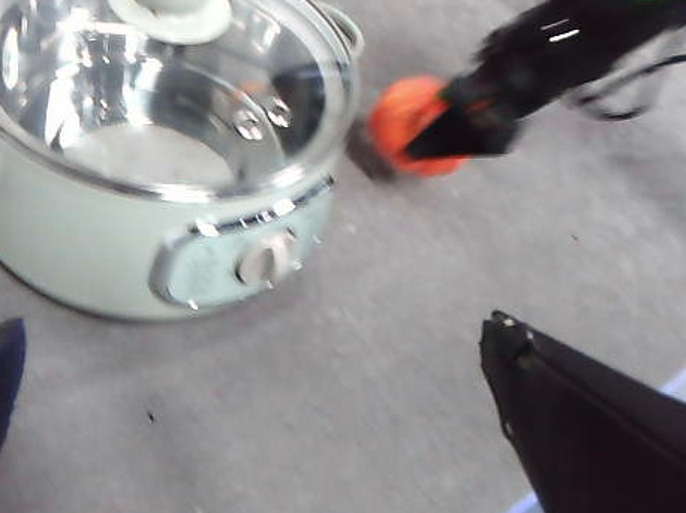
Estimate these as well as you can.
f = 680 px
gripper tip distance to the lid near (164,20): 10.7 in.
